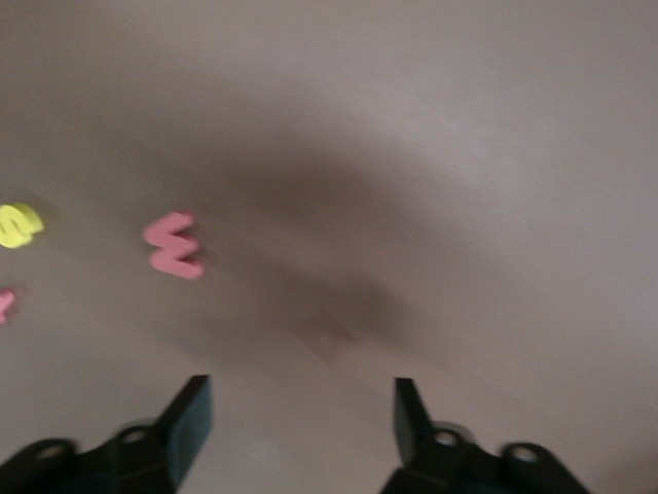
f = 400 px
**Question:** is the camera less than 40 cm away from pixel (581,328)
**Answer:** yes

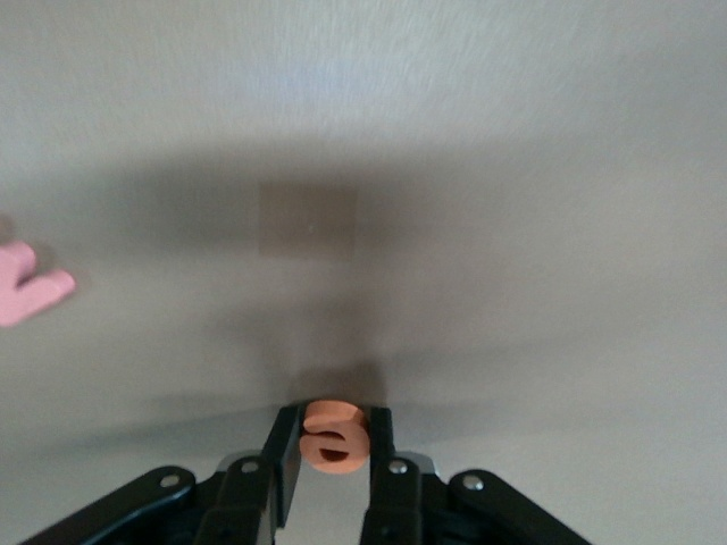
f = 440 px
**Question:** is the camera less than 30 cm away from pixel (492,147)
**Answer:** yes

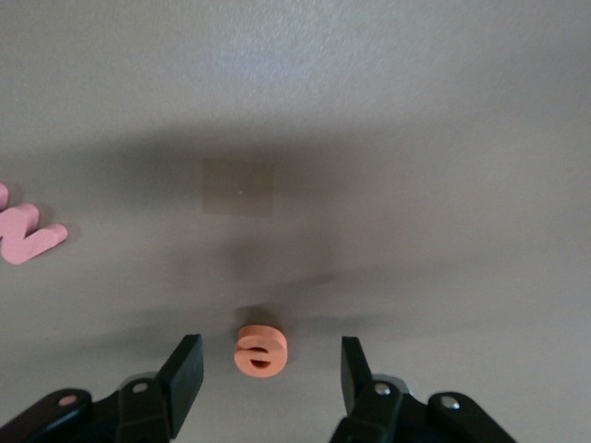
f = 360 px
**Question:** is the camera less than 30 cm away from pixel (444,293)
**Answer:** yes

